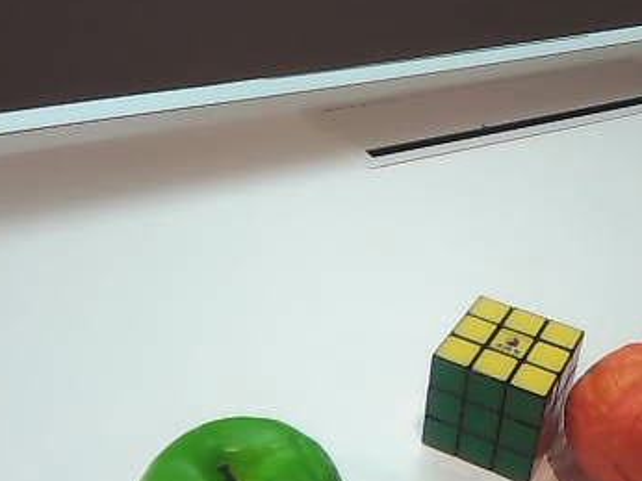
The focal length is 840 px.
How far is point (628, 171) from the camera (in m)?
0.688
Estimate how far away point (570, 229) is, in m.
0.606
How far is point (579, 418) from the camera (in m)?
0.382
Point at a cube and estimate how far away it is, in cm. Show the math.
Position in the image: (501, 370)
Edge pixels: (471, 462), (524, 311)
Size in the image = sqrt((524 - 471)^2 + (462 - 311)^2) = 160 px
Physical size ≈ 7.7 cm
Depth = focal length * physical size / size in the image = 840 * 7.7 / 160 = 40.4 cm
